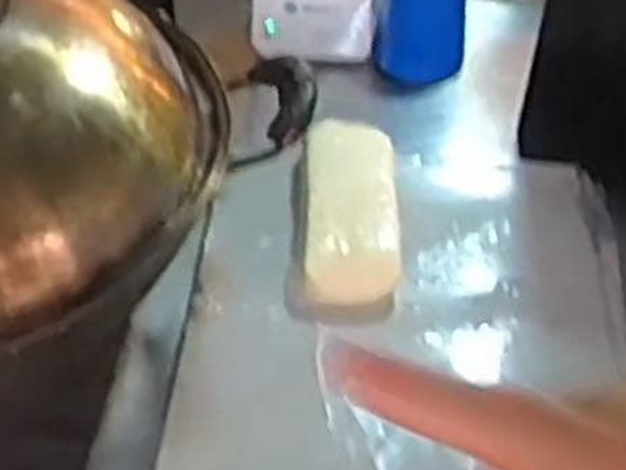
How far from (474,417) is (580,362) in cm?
56.0

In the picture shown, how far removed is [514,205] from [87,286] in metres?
0.389

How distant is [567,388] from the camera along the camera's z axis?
781mm

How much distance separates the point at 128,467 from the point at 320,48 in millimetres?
450

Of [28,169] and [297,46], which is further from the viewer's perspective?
[297,46]

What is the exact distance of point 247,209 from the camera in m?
0.871

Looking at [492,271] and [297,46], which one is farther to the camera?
[297,46]

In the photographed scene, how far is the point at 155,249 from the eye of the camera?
66.9 centimetres

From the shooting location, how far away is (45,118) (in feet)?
2.087

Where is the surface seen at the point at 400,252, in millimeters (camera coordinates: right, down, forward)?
(65, 13, 819)

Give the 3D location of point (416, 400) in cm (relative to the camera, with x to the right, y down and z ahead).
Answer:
(2.5, 4.0, 26.2)

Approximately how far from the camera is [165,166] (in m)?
0.699

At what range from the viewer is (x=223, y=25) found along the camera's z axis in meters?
1.058

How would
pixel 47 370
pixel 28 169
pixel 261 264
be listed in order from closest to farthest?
pixel 28 169 → pixel 47 370 → pixel 261 264

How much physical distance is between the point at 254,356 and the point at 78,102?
226 mm

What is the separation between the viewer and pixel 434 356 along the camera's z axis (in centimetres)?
79.2

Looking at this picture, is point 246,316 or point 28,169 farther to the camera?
point 246,316

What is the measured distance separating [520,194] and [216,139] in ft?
0.960

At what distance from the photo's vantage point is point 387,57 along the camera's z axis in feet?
3.338

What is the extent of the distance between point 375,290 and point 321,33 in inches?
12.55

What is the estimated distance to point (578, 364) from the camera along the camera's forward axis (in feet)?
2.594

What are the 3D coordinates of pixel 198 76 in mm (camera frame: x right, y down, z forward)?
(-78, -110, 773)

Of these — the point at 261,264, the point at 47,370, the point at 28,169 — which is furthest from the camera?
the point at 261,264
